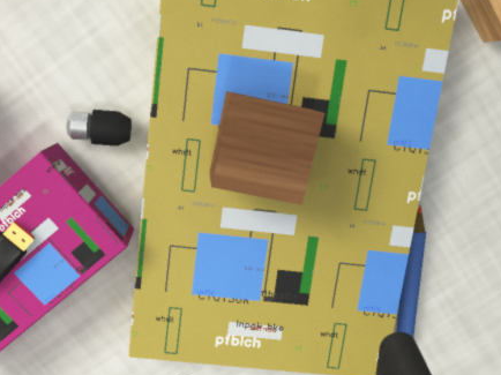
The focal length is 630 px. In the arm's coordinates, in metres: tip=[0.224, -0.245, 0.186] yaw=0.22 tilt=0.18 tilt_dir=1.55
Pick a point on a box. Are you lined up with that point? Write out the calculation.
Box: at (35, 283)
Where the gripper would land: (186, 195)
Gap right in the image: about -0.084 m
Gap up in the image: about -0.046 m
Image right, in the arm's axes = (cos(yaw), sin(yaw)) = (cos(0.22), sin(0.22)) = (0.976, 0.218)
Image up, in the arm's axes = (-sin(yaw), cos(yaw)) = (-0.218, 0.976)
Move = gap right * image right + gap up * image up = -0.084 * (0.976, 0.218) + (-0.046) * (-0.218, 0.976) = (-0.072, -0.063) m
Target = tip + move = (0.224, -0.245) + (-0.072, -0.063) = (0.152, -0.308) m
Length of the move = sqrt((-0.072)^2 + (-0.063)^2) = 0.096 m
Lined up (within 0.02 m)? 0.096 >= 0.02, so no
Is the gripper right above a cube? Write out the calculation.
Cube: at (264, 148)
Where the gripper would land: (186, 195)
Gap right in the image: about 0.039 m
Gap up in the image: about 0.032 m
Image right, in the arm's axes = (cos(yaw), sin(yaw)) = (cos(0.22), sin(0.22)) = (0.976, 0.218)
Image up, in the arm's axes = (-sin(yaw), cos(yaw)) = (-0.218, 0.976)
Move = gap right * image right + gap up * image up = 0.039 * (0.976, 0.218) + 0.032 * (-0.218, 0.976) = (0.031, 0.040) m
Target = tip + move = (0.224, -0.245) + (0.031, 0.040) = (0.255, -0.205) m
Length of the move = sqrt(0.031^2 + 0.040^2) = 0.051 m
Lined up (within 0.02 m)? 0.051 >= 0.02, so no
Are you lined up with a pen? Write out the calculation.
Pen: at (412, 278)
Where the gripper would land: (186, 195)
Gap right in the image: about 0.140 m
Gap up in the image: about -0.055 m
Image right, in the arm's axes = (cos(yaw), sin(yaw)) = (cos(0.22), sin(0.22)) = (0.976, 0.218)
Image up, in the arm's axes = (-sin(yaw), cos(yaw)) = (-0.218, 0.976)
Move = gap right * image right + gap up * image up = 0.140 * (0.976, 0.218) + (-0.055) * (-0.218, 0.976) = (0.149, -0.023) m
Target = tip + move = (0.224, -0.245) + (0.149, -0.023) = (0.373, -0.268) m
Length of the move = sqrt(0.149^2 + (-0.023)^2) = 0.151 m
Lined up (within 0.02 m)? 0.151 >= 0.02, so no
